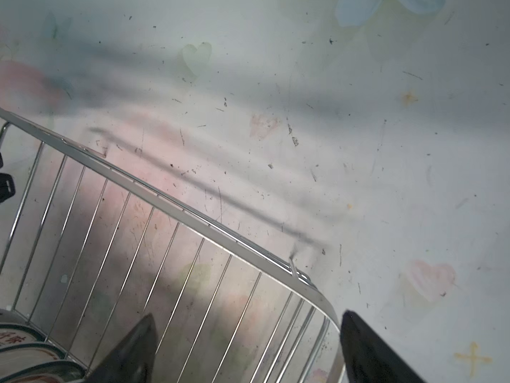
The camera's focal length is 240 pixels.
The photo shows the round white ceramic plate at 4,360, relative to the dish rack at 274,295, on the left.
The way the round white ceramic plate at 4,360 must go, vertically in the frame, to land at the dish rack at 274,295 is up.
